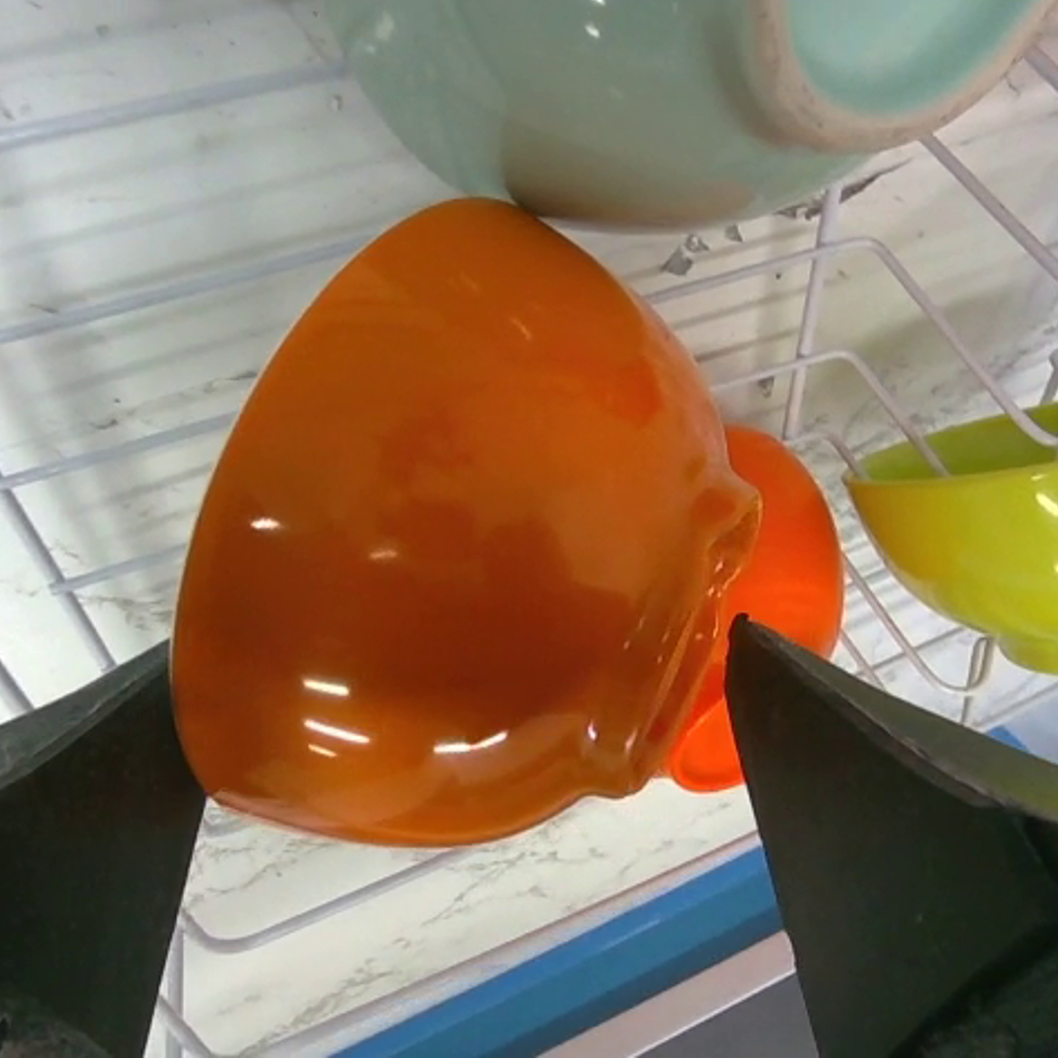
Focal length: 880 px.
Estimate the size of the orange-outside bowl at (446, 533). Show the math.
Actual size ~ 9.0 cm
Edge pixels: (363, 841), (579, 249)
Size in pixels = sqrt((579 - 363)**2 + (841 - 249)**2) = 630 px
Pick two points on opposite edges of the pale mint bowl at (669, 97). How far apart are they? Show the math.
Actual size ~ 8.4 cm
Edge pixels: (374, 107), (969, 107)
Size in pixels = 969 - 374 = 595 px
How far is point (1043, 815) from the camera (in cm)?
6.9
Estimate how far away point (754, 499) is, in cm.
13.7
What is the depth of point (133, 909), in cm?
11.0
